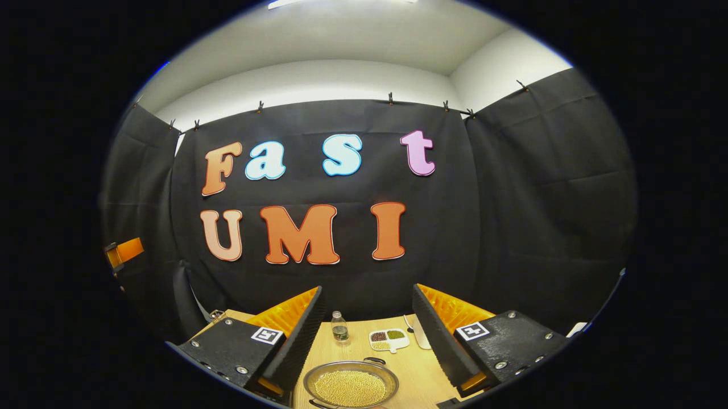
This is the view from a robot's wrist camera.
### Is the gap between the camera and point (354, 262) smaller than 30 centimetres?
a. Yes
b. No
b. No

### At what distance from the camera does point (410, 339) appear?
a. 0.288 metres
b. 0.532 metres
b. 0.532 metres

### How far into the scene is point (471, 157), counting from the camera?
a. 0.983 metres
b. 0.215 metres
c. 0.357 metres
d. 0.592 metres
a. 0.983 metres

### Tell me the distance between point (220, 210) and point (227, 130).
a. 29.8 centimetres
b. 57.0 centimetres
b. 57.0 centimetres

